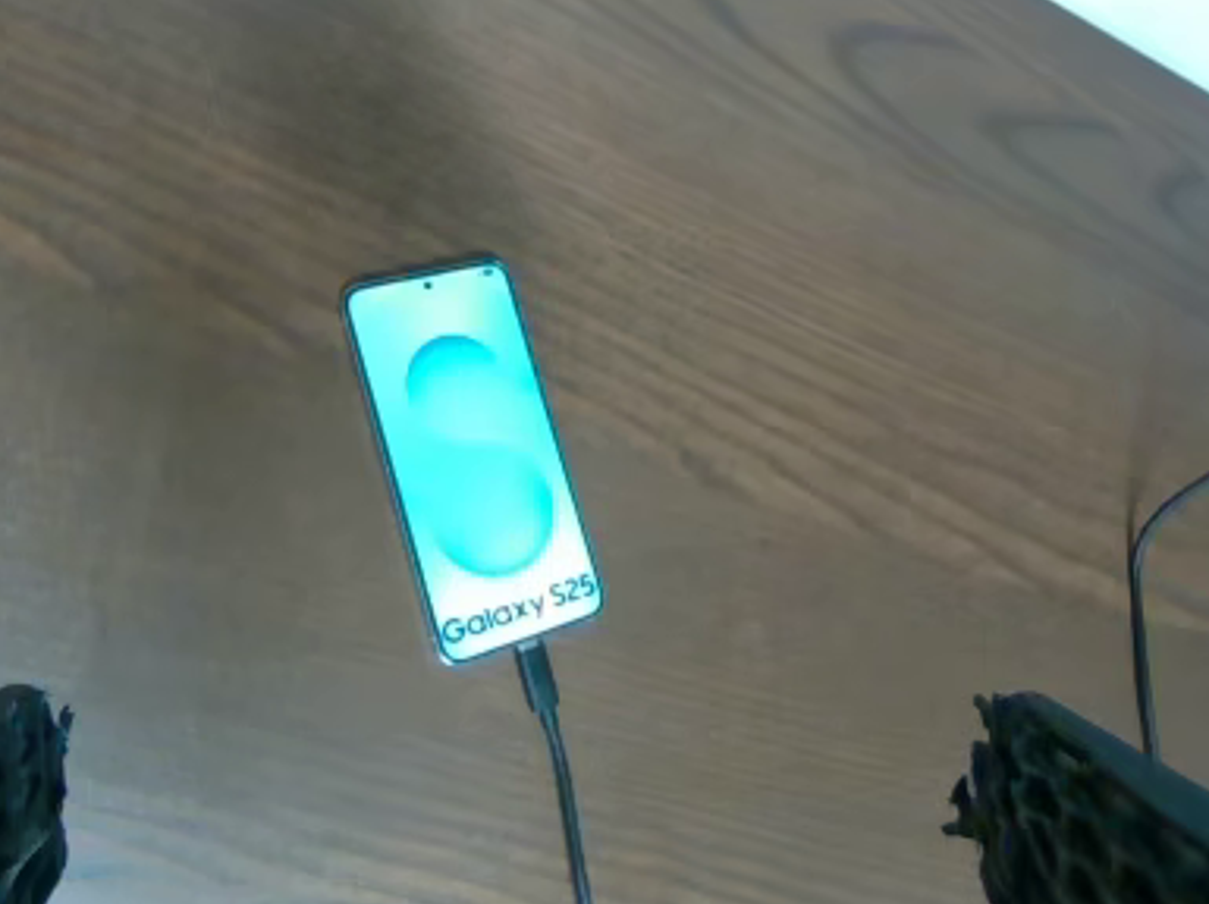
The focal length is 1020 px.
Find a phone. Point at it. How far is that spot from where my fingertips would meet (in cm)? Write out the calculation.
Where the fingertips would meet: at (507, 751), depth ≈ 9.5 cm
Phone: at (478, 472), depth ≈ 38.8 cm
Ahead = object depth − fingertip depth = 38.8 − 9.5 = 29.3 cm
Right of the fingertips ≈ -1.4 cm
Down from the fingertips ≈ -0.3 cm
Total distance = √(ahead² + right² + down²) = √(29.3² + (-1.4)² + (-0.3)²) = 29.3 cm
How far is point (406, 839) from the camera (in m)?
0.358
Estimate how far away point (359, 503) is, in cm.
37.6
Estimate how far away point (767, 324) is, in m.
0.468
